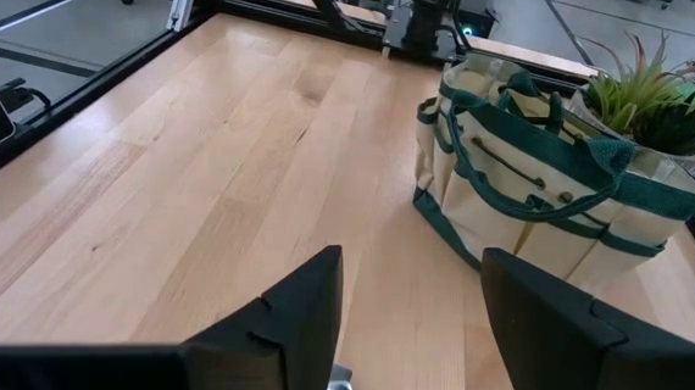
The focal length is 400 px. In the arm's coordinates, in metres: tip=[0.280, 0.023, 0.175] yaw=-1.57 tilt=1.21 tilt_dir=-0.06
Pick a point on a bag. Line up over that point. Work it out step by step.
Bag: at (537, 188)
Where the gripper would land: below the image
Offset right in the image ≈ 0.113 m
Offset up in the image ≈ 0.143 m
Image right, in the arm's axes = (cos(yaw), sin(yaw)) = (cos(-1.57), sin(-1.57)) = (0.001, -1.000)
Image up, in the arm's axes = (-sin(yaw), cos(yaw)) = (1.000, 0.001)
Move = offset right · image right + offset up · image up = 0.113 · (0.001, -1.000) + 0.143 · (1.000, 0.001) = (0.143, -0.113) m
Goal = tip + move = (0.280, 0.023) + (0.143, -0.113) = (0.423, -0.090) m
Length of the move = √(0.143² + (-0.113)²) = 0.182 m
Lined up before moving (within 0.02 m)? 0.182 ≥ 0.02, so no
